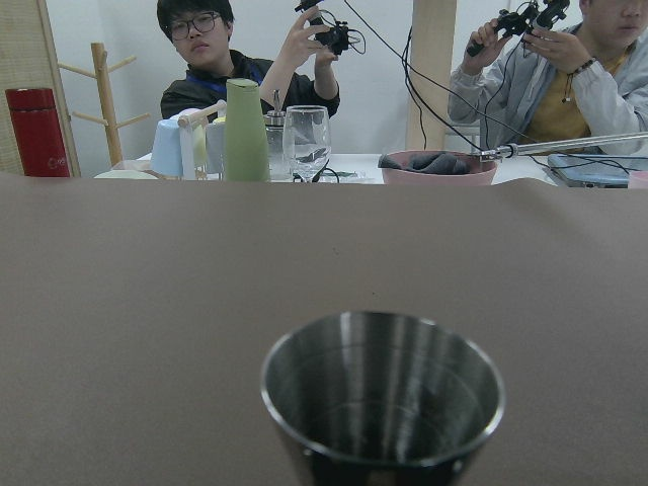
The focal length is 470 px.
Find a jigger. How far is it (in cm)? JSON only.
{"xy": [379, 399], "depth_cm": 20.2}
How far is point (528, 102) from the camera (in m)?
1.434
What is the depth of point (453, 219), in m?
0.525
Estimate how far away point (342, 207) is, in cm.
56.7
